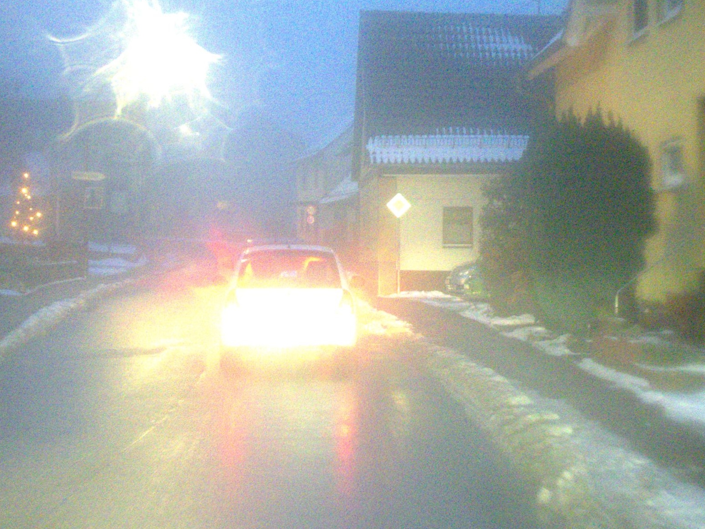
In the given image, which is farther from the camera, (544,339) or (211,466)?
(544,339)

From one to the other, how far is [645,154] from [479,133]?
1830 cm

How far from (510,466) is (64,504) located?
3.12 meters

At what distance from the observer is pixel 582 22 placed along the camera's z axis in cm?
2446

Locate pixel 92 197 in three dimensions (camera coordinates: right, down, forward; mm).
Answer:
(-8814, -2243, 53181)

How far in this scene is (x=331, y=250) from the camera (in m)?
17.4

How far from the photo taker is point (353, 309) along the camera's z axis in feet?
56.4

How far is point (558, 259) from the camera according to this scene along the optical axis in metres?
19.8

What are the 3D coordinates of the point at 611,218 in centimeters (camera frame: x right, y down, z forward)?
(320, -57, 1945)

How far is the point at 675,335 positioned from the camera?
694 inches

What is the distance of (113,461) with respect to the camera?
10.6m

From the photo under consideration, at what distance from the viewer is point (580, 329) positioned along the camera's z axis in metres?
20.7

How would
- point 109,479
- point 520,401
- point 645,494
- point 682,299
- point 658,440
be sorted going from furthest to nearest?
point 682,299 > point 520,401 > point 658,440 > point 109,479 > point 645,494

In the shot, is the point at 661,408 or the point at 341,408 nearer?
the point at 661,408

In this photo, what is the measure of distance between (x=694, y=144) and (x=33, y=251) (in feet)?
81.0

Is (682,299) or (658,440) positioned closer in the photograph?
(658,440)

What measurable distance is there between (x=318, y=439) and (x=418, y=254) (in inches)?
813

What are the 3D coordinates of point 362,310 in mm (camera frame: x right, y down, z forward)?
(105, 502, 17242)

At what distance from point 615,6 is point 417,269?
1455 cm

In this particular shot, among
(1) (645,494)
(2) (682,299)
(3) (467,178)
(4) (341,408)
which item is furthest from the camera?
(3) (467,178)

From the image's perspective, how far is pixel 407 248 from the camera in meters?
37.5

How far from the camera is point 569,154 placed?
19.7 m

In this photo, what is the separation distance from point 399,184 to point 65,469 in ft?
90.7
